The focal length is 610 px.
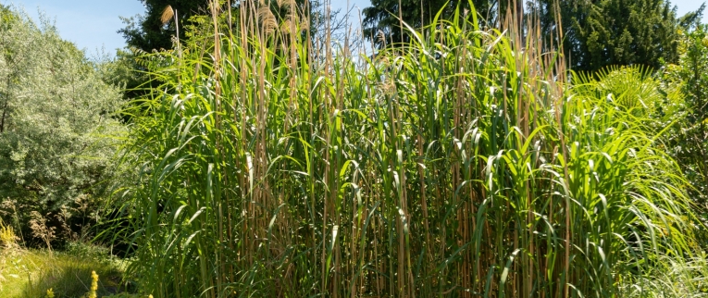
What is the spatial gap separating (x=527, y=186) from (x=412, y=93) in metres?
0.79

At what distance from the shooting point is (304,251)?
2.47 metres

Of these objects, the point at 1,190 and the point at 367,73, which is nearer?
the point at 367,73

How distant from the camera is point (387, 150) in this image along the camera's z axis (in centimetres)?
255

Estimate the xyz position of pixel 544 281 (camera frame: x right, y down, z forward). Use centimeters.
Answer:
(71, 50, 222)

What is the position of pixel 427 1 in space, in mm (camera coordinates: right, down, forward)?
(1895, -3813, 15677)

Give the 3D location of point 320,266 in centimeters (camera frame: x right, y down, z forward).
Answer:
(-14, 50, 259)

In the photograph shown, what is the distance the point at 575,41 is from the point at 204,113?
1937 centimetres

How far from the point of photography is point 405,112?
2705mm

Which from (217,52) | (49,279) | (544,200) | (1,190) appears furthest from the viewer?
(1,190)

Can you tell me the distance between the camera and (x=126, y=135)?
3.41 meters

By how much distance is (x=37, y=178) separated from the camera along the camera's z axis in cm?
881

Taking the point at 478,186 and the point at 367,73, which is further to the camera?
the point at 367,73

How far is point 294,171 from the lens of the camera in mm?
2433

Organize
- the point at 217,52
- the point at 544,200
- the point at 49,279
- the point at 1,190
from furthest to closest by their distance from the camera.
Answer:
the point at 1,190 → the point at 49,279 → the point at 217,52 → the point at 544,200

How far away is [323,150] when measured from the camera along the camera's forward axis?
8.39 ft

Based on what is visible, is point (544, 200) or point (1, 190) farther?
point (1, 190)

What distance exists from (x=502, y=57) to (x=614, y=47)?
17555mm

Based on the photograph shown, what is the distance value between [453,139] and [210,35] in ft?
4.30

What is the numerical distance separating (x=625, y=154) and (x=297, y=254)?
1.37 m

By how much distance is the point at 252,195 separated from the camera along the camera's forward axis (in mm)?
2560

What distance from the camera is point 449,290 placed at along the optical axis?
7.27 ft

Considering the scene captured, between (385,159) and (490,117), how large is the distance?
0.46 m
